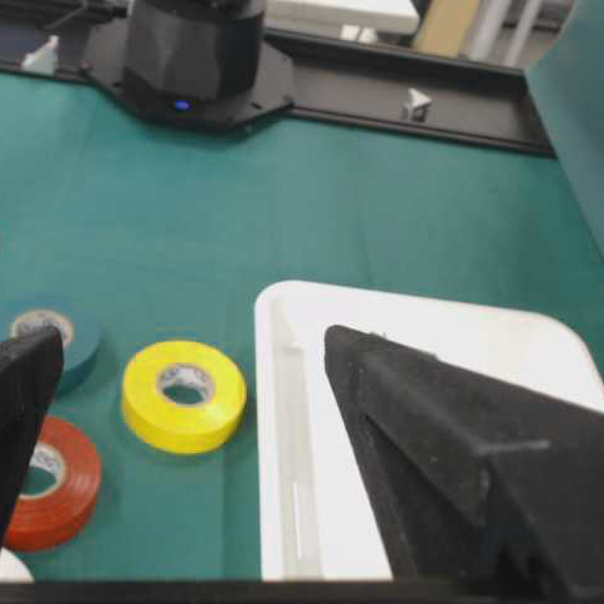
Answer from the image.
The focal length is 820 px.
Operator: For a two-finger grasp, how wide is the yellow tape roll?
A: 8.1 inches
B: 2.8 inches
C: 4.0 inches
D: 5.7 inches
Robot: B: 2.8 inches
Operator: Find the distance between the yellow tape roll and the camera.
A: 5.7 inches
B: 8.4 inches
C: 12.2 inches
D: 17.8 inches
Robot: D: 17.8 inches
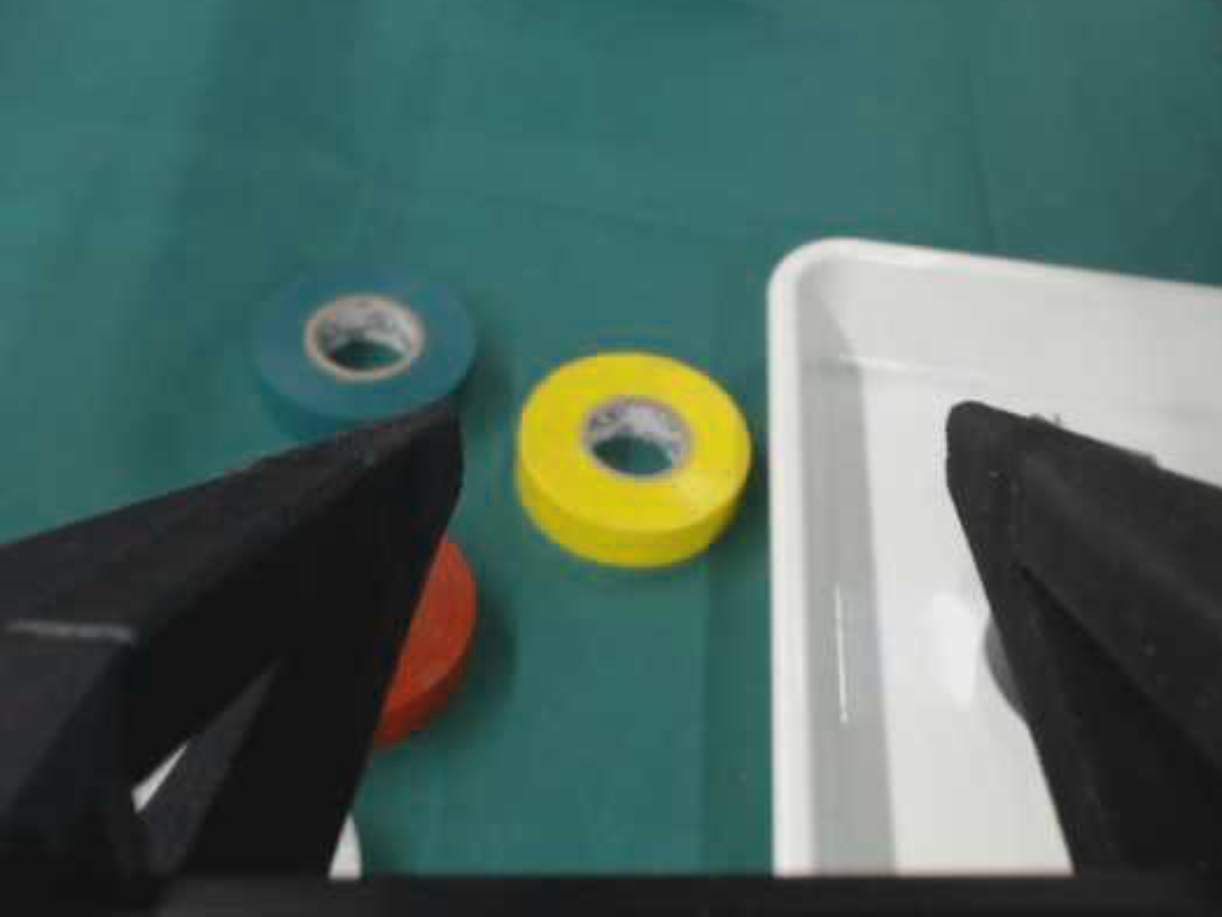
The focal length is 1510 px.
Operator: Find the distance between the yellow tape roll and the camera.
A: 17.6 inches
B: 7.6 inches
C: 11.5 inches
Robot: A: 17.6 inches
